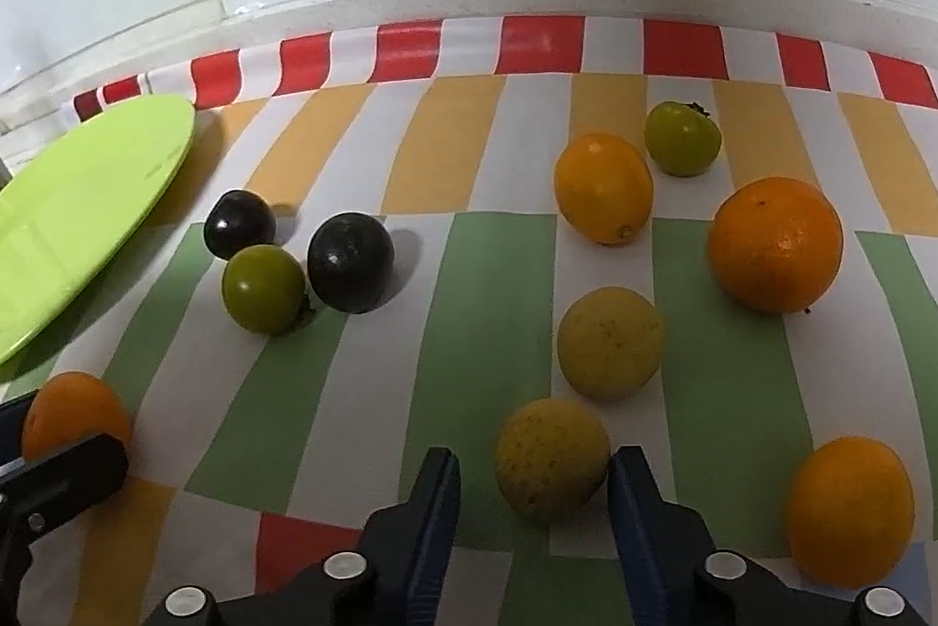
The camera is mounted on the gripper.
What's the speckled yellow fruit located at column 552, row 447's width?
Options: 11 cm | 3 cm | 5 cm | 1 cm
3 cm
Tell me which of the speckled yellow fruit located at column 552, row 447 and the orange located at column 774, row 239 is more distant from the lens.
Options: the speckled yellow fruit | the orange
the orange
